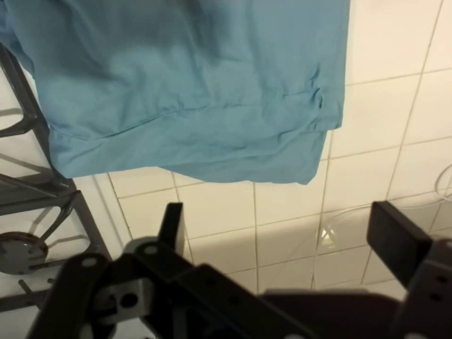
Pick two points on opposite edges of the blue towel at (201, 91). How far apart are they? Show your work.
True size ≈ 31.4 cm
Endpoints: (37, 91), (343, 91)
Size in the image = 343 - 37 = 306 px
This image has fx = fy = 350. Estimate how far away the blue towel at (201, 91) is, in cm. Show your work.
Distance = focal length · true size / size in the image = 350 · 31.4 / 306 = 35.9 cm
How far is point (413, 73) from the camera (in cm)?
44.2
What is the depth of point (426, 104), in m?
0.477
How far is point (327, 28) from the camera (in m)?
0.360
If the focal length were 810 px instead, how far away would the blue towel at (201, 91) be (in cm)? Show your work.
Distance = focal length · true size / size in the image = 810 · 31.4 / 306 = 83.1 cm
